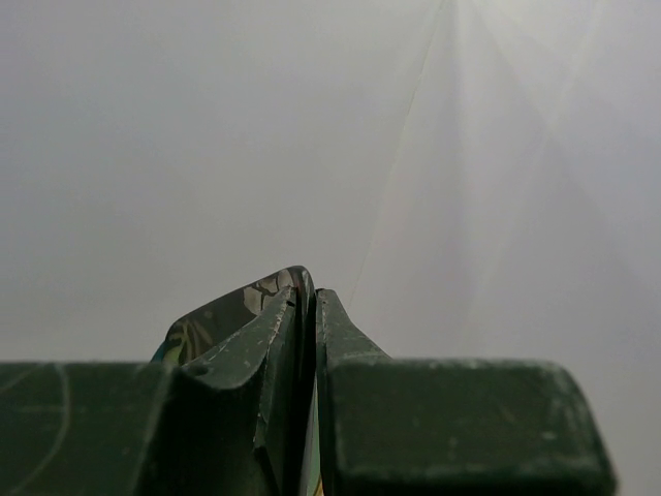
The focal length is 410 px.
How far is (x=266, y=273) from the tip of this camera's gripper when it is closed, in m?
0.511

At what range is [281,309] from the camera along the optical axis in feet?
0.383

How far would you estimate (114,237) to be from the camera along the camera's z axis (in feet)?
1.457

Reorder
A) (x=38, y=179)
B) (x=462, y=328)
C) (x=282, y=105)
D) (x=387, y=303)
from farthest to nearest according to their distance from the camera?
1. (x=387, y=303)
2. (x=462, y=328)
3. (x=282, y=105)
4. (x=38, y=179)

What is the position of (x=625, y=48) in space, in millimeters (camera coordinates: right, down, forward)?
(412, -277, 546)

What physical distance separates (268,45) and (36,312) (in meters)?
0.394

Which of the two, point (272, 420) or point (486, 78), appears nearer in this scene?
point (272, 420)

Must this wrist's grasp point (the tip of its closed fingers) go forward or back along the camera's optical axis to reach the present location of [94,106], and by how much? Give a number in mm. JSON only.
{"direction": "forward", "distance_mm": 232}

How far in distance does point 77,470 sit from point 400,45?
740 millimetres

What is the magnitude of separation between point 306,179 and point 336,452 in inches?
24.26

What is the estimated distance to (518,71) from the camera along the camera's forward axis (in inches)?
24.96

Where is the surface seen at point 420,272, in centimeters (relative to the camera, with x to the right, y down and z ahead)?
(19.1, 4.0, 78.9)

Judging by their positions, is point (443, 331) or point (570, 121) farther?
point (443, 331)

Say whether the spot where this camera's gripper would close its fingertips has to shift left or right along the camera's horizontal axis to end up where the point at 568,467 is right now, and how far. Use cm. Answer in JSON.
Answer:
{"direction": "right", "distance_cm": 2.3}

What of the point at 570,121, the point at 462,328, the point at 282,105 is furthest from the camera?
the point at 462,328

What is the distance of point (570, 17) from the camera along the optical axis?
580 mm

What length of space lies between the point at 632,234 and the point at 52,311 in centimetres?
74.0

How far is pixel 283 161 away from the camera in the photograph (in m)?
0.585

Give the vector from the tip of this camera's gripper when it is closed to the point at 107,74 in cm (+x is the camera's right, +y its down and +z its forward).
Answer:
(-19.7, -18.4, 22.9)

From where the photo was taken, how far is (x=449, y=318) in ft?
2.503

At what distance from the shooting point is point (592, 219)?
1.950ft

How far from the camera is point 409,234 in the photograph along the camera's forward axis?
0.794 metres

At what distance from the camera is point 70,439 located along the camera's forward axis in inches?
1.21

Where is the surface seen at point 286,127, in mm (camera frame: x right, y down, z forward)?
(-50, -172, 563)

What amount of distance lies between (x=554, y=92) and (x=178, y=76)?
21.16 inches

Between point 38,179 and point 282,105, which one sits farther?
point 282,105

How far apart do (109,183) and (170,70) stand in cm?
13.3
